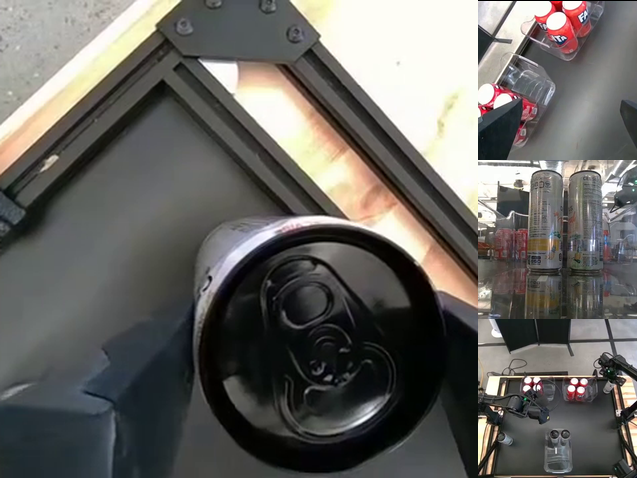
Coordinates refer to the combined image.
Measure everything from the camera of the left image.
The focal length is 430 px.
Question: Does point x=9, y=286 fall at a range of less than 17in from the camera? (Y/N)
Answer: Y

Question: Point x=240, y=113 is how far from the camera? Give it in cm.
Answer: 22.6

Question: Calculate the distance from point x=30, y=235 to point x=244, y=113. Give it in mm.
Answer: 131

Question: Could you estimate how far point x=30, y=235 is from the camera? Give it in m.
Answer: 0.234

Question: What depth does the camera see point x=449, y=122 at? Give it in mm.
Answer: 247

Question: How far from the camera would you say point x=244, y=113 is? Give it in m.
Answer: 0.226

